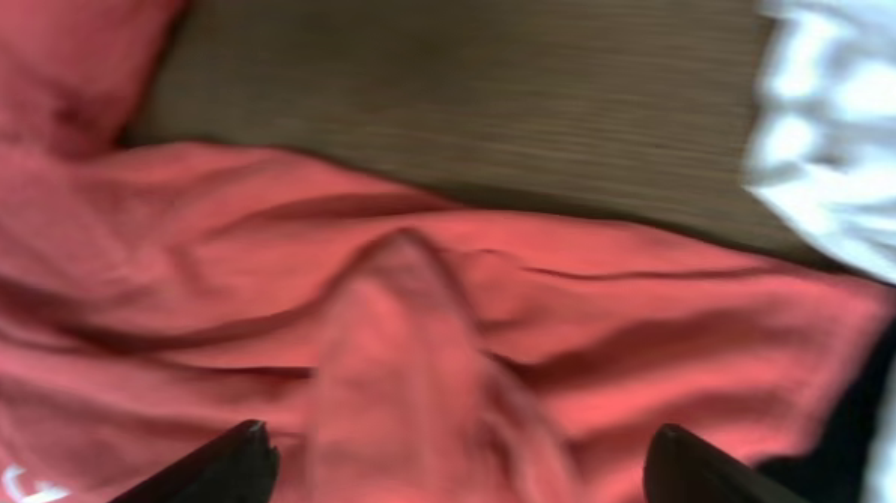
If an object at the centre and the white garment at pixel (845,159) were listed from left to right, would the white garment at pixel (845,159) be listed after or before the centre object?
after
With col = 1 - int(2 * x / width), which index would the white garment at pixel (845,159) get, column 1 or column 0?
column 0
